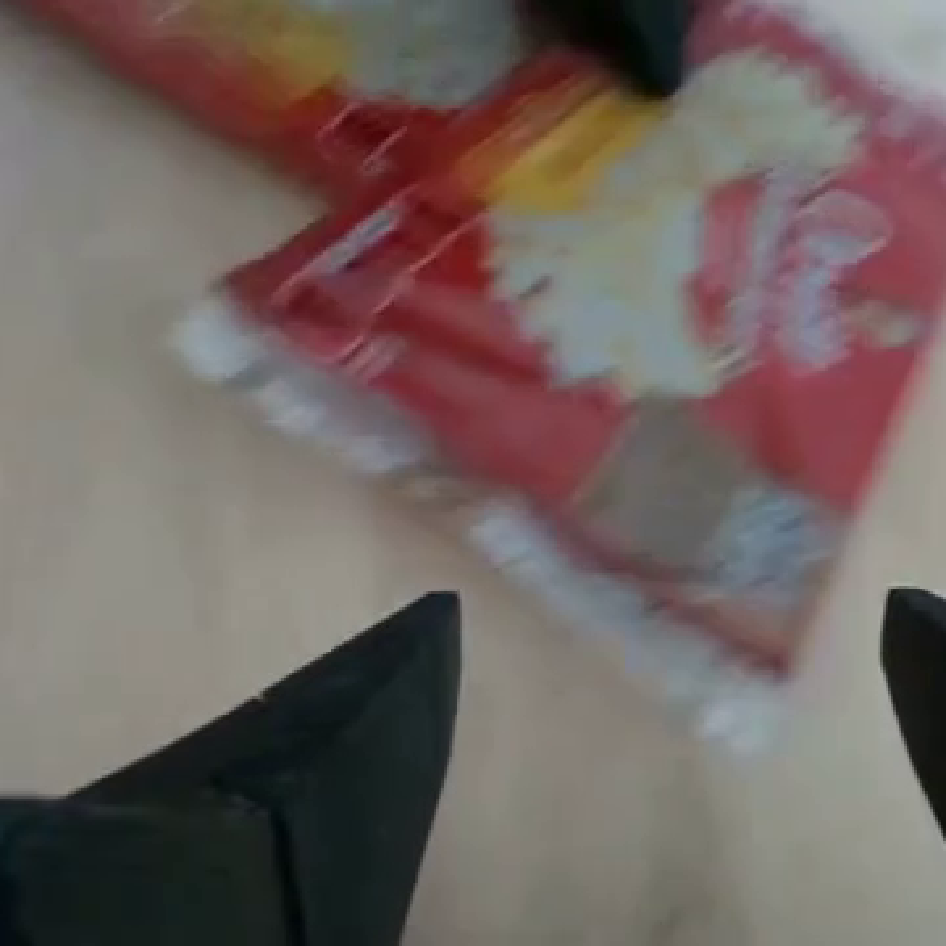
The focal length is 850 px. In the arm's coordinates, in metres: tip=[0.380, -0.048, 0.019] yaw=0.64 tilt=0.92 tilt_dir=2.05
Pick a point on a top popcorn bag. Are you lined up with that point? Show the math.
Top popcorn bag: at (324, 80)
Spot straight below the gripper: (616, 688)
Offset right in the image ≈ -0.061 m
Offset up in the image ≈ 0.112 m
Image right, in the arm's axes = (cos(yaw), sin(yaw)) = (cos(0.64), sin(0.64)) = (0.802, 0.597)
Image up, in the arm's axes = (-sin(yaw), cos(yaw)) = (-0.597, 0.802)
Move = offset right × image right + offset up × image up = -0.061 × (0.802, 0.597) + 0.112 × (-0.597, 0.802) = (-0.116, 0.053) m
New position = tip + move = (0.380, -0.048) + (-0.116, 0.053) = (0.264, 0.005) m
Length of the move = √((-0.116)² + 0.053²) = 0.128 m
Lined up (within 0.02 m)? 0.128 ≥ 0.02, so no
